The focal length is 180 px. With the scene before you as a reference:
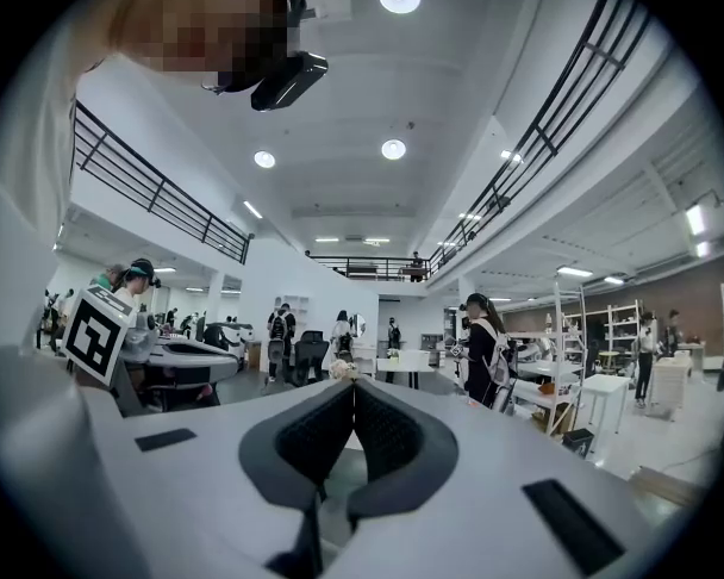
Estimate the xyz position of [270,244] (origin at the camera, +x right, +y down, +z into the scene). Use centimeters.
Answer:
(-263.3, -130.5, 478.0)

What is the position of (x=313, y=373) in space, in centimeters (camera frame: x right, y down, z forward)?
(-66.7, 117.3, 231.7)

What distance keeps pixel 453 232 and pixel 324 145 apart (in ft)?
13.591

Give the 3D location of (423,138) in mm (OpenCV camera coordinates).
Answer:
(1566, -3781, 3637)

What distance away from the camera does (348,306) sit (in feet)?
14.478

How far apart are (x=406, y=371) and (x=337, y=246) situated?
26.223ft

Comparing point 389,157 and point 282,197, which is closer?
point 389,157

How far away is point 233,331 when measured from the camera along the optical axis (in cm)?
335.1

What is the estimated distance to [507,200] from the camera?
2.390 m

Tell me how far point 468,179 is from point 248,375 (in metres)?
7.579

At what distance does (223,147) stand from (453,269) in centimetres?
690.2

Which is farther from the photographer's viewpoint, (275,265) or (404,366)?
(275,265)

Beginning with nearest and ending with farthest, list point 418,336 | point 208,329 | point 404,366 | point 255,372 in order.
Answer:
point 404,366
point 208,329
point 255,372
point 418,336

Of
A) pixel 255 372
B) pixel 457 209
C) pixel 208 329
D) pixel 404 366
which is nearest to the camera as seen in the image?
pixel 404 366

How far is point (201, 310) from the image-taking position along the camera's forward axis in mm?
5913

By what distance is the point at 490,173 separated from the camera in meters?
3.986

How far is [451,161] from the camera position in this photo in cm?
367.2

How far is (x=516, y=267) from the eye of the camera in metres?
3.342

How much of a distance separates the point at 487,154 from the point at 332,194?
500.7 cm

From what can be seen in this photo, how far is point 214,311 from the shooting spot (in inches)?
144.48

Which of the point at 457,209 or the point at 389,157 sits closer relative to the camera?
the point at 389,157

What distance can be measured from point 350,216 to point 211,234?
5115 mm

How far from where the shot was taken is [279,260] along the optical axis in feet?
15.279
